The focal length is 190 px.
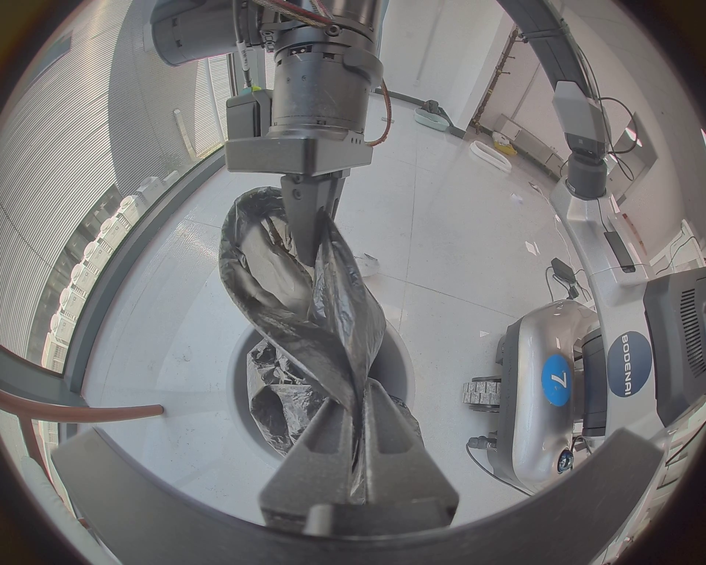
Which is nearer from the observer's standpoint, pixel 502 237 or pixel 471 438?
pixel 471 438

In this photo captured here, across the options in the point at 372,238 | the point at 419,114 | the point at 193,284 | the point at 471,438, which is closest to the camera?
the point at 471,438

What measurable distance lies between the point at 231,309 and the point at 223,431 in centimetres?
30.0

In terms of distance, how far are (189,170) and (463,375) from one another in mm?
1249

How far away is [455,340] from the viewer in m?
0.51

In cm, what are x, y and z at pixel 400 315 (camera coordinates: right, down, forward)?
(13.5, 9.0, 52.1)

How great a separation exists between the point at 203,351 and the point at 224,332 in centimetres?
7.3

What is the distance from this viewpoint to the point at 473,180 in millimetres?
1026

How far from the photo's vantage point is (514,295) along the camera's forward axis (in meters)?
0.63

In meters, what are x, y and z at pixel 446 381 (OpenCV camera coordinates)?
(0.253, 0.264, 0.446)

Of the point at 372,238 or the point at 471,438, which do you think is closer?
the point at 471,438

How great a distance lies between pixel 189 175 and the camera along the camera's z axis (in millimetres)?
586

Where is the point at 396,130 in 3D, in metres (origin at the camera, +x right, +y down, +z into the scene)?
(0.346, -1.186, 1.215)

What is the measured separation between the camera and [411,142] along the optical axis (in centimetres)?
112.3

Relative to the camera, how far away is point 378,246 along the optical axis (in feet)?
2.03

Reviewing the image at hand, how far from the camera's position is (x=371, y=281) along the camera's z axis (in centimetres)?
55.9

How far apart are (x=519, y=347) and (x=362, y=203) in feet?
2.20

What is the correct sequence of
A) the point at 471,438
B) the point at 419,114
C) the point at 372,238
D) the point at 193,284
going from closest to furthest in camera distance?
the point at 471,438 → the point at 193,284 → the point at 372,238 → the point at 419,114

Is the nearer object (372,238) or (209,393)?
(209,393)

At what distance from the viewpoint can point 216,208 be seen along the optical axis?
588 millimetres

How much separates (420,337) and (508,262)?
24.05 inches

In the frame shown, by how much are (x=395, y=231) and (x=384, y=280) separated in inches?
8.28

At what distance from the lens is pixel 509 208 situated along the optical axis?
3.158 feet
